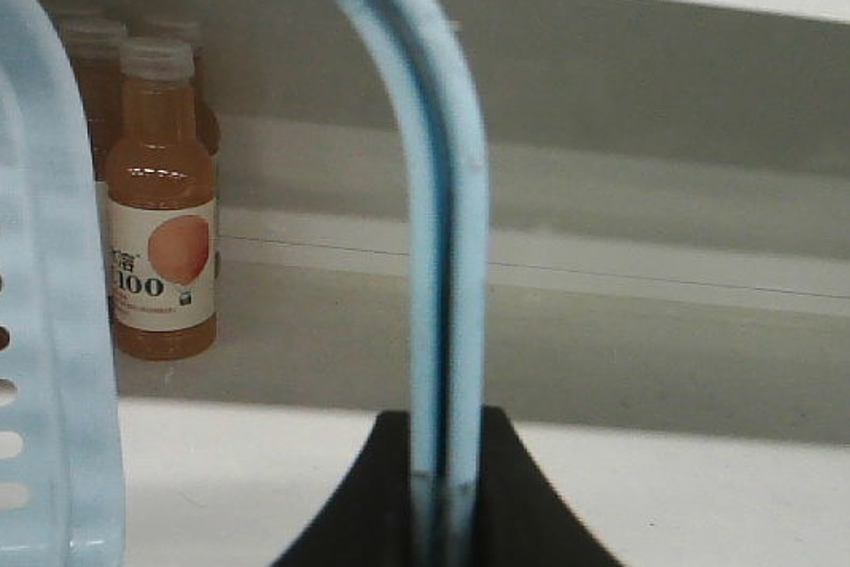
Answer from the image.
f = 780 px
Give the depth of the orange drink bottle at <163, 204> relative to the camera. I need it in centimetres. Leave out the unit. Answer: 44.5
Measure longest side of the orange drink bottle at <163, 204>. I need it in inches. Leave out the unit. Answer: 7.5
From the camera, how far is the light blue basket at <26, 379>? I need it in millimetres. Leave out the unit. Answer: 218
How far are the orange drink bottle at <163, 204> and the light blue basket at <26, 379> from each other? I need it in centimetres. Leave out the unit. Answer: 24.1
